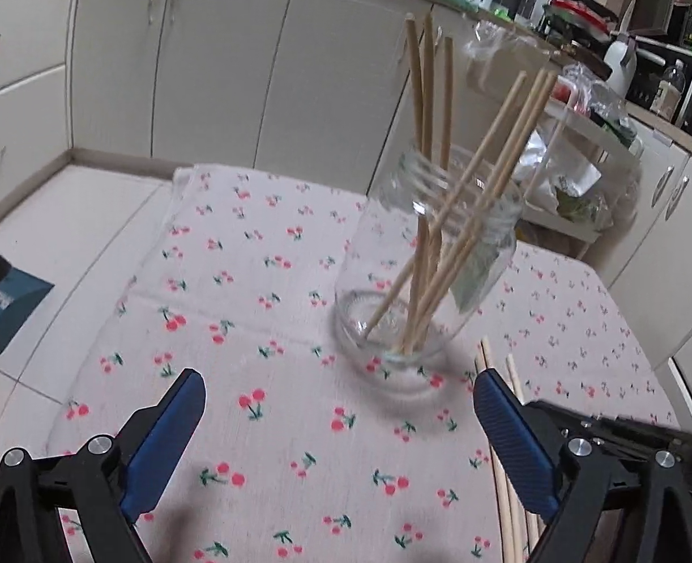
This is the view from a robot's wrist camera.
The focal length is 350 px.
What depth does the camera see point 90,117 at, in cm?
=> Around 87.0 centimeters.
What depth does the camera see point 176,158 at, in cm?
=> Around 101.0 centimeters.
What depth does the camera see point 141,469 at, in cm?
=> Around 6.0 centimeters.
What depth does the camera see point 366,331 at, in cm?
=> Around 20.2 centimeters.
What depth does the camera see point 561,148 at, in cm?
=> Around 73.4 centimeters.
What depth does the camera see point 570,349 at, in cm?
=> Around 26.8 centimeters.
